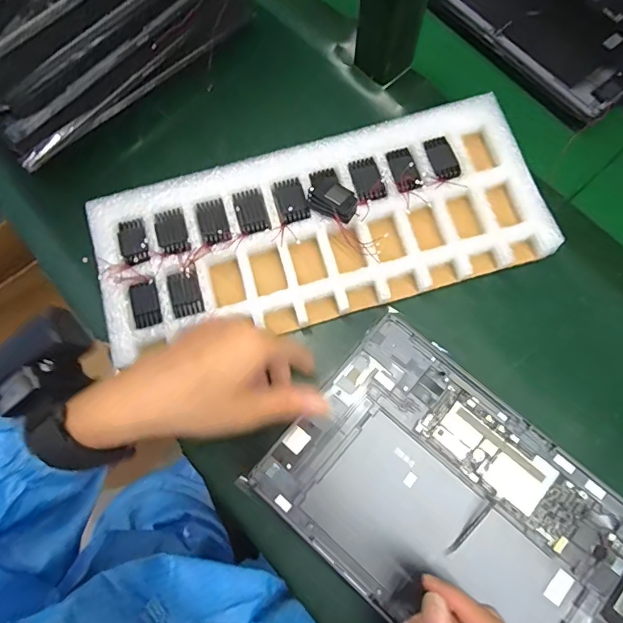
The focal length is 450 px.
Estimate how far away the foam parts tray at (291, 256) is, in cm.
38.7
